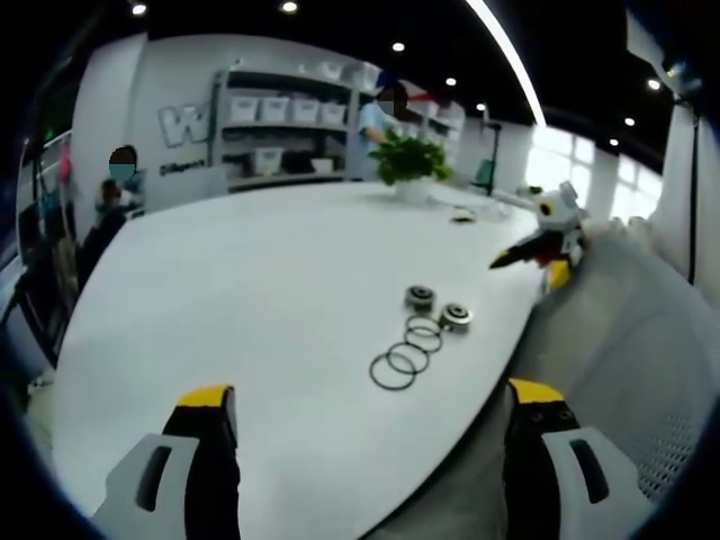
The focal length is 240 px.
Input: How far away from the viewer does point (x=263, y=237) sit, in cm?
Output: Roughly 48.5 centimetres
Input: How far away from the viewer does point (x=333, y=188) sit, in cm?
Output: Roughly 117.4 centimetres
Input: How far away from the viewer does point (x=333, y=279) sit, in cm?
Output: Roughly 35.8 centimetres
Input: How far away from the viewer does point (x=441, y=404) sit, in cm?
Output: Roughly 18.2 centimetres
